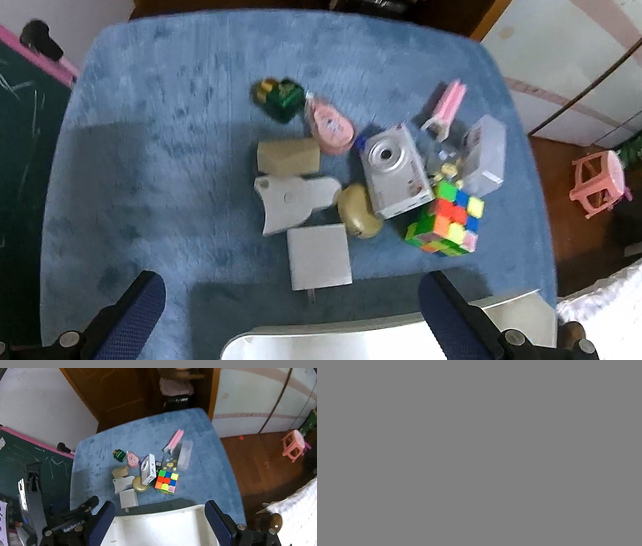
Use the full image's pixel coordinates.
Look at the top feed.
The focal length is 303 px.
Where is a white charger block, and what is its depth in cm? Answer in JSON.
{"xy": [319, 258], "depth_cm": 24.8}
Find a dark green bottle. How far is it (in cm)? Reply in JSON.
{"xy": [283, 98], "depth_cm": 28.3}
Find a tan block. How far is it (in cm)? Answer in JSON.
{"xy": [287, 157], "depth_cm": 25.7}
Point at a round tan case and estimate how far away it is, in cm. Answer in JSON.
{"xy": [359, 211], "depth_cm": 25.9}
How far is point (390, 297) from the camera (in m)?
0.248
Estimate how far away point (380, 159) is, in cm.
27.4
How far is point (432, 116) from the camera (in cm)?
31.4
